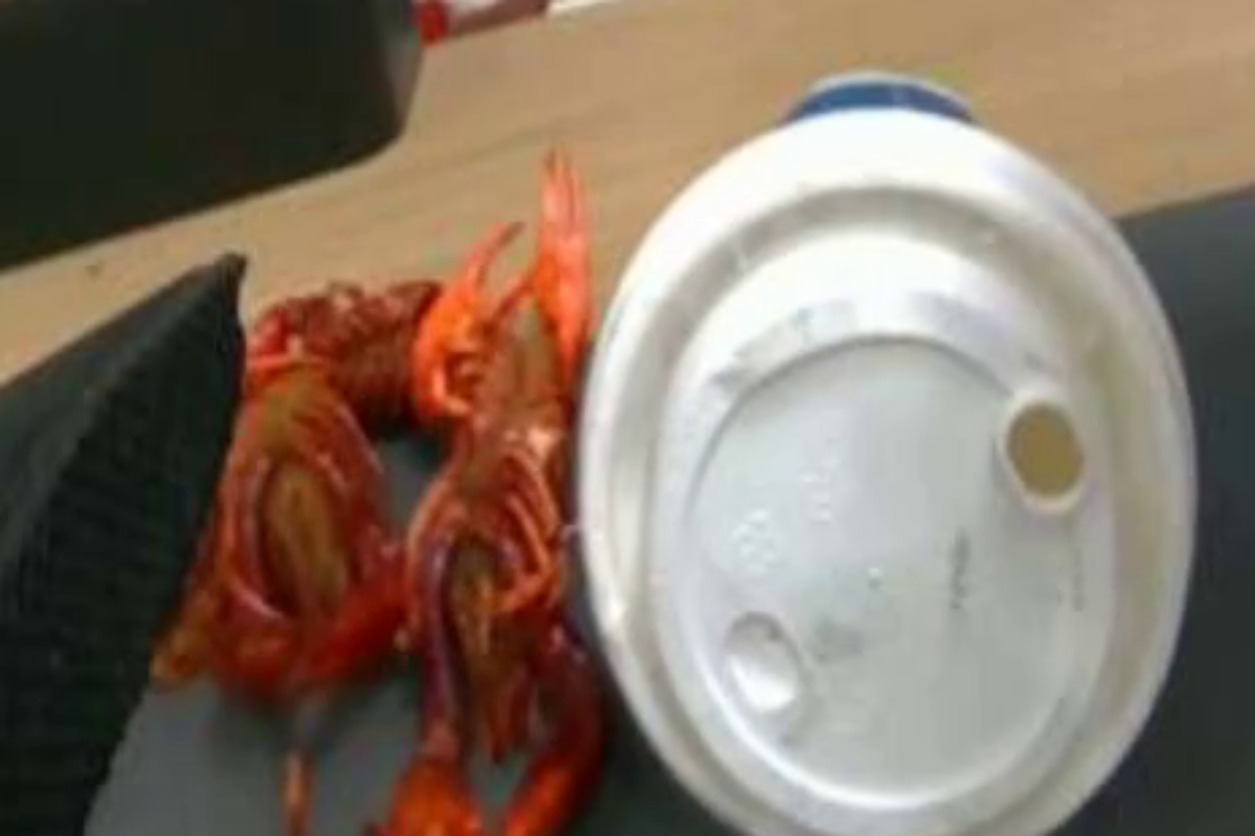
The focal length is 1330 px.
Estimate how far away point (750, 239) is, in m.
0.185
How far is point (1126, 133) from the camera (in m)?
0.381
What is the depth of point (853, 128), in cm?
18.6
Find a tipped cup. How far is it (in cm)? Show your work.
Pixel: (885, 526)
Edge pixels: (577, 480), (1196, 480)
Apparent size = 1196 - 577 = 619 px
Actual size ≈ 8.8 cm
Depth = focal length · actual size / apparent size = 1330 · 8.8 / 619 = 18.9 cm
